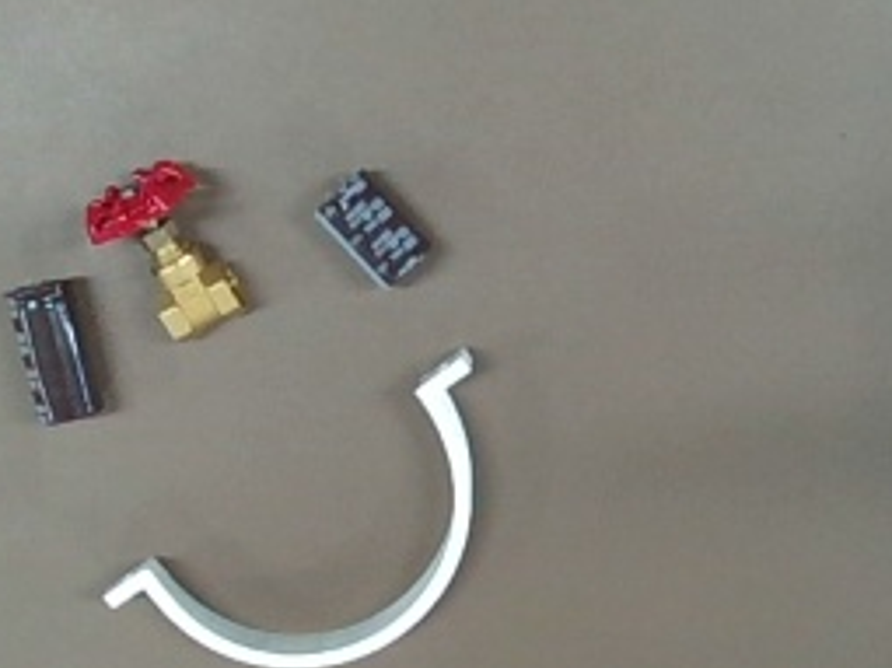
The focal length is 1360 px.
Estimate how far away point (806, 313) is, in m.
0.608
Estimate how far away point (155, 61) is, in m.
0.600
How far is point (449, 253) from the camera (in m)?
0.609
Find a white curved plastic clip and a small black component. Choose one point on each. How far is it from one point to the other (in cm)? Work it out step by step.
White curved plastic clip: pixel (295, 652), depth ≈ 62.8 cm
Small black component: pixel (43, 309), depth ≈ 59.9 cm
Offset across the image ≈ 19.2 cm
Depth offset = 62.8 − 59.9 = 2.9 cm
Distance = √(offset across the image² + depth offset²) = √(19.2² + 2.9²) = 19.4 cm
